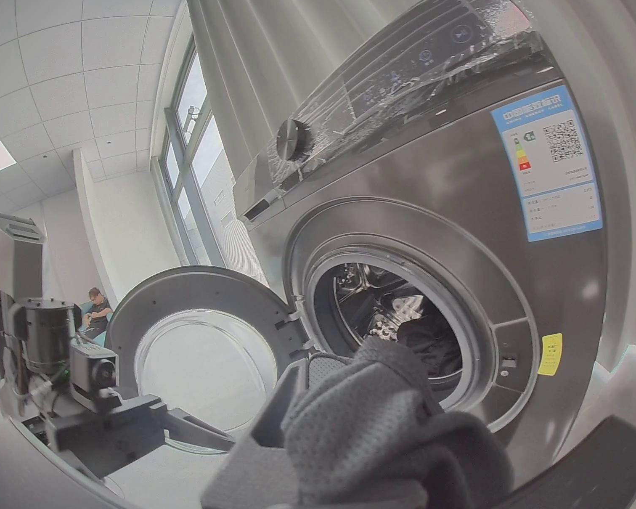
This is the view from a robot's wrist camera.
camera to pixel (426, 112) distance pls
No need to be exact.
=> Approximately 6 inches.
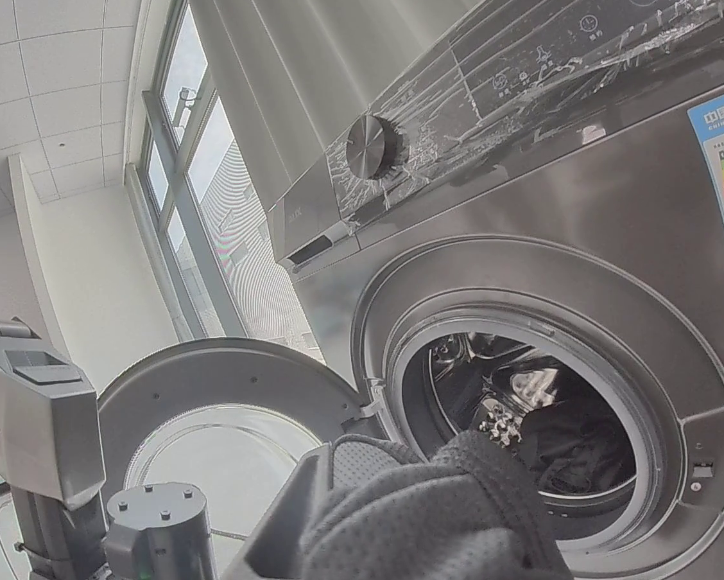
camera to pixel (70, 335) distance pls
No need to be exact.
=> Approximately 104 inches.
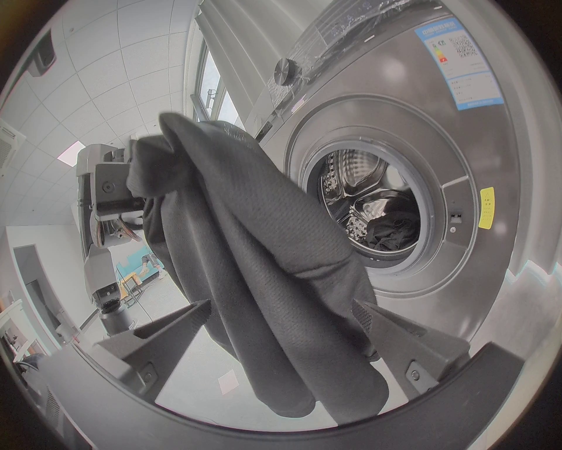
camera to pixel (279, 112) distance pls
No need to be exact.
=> Approximately 12 inches.
